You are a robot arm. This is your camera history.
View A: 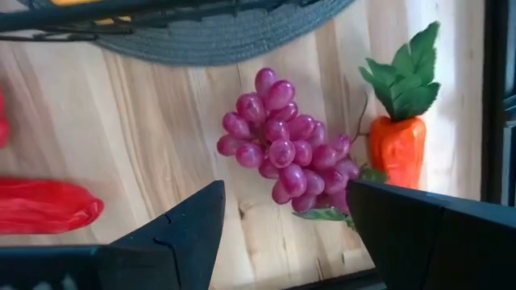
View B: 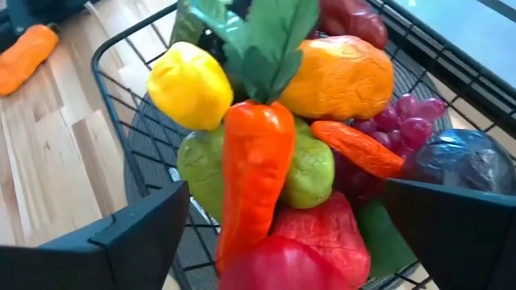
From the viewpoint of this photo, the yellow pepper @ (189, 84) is 16.3 centimetres away.
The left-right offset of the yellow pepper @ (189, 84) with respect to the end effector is 5.6 centimetres to the left.
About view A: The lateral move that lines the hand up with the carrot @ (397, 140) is 8.9 centimetres to the right.
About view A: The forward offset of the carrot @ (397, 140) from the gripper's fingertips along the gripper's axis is 8.6 centimetres.
